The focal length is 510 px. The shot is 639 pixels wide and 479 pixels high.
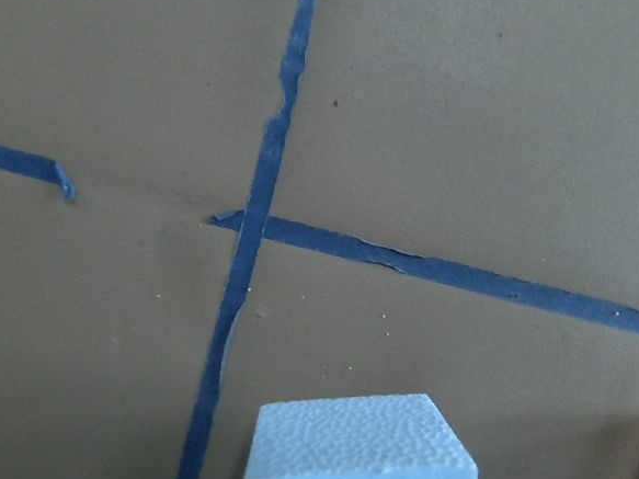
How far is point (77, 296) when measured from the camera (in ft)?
0.714

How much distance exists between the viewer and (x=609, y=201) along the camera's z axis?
8.26 inches

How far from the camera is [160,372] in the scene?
0.216 m

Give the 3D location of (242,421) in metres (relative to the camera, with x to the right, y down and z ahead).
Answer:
(-0.033, 0.078, 0.214)

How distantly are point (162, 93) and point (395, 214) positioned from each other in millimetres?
111

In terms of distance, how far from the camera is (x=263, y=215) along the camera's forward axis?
0.704 ft

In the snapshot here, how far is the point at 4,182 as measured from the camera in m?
0.219

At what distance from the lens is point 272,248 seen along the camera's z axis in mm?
214

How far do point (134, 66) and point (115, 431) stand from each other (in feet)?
0.516

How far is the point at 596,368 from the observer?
0.687ft

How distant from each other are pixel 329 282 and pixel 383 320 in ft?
0.091

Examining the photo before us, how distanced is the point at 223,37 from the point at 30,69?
8.6 cm

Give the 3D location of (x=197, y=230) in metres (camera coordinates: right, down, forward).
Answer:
(-0.052, -0.004, 0.216)

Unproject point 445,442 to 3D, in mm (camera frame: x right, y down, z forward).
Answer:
(30, 49, 122)

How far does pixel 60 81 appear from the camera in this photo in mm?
218

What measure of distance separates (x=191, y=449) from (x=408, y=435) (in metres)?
0.124

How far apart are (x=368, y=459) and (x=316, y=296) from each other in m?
0.100

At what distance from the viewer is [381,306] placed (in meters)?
0.213
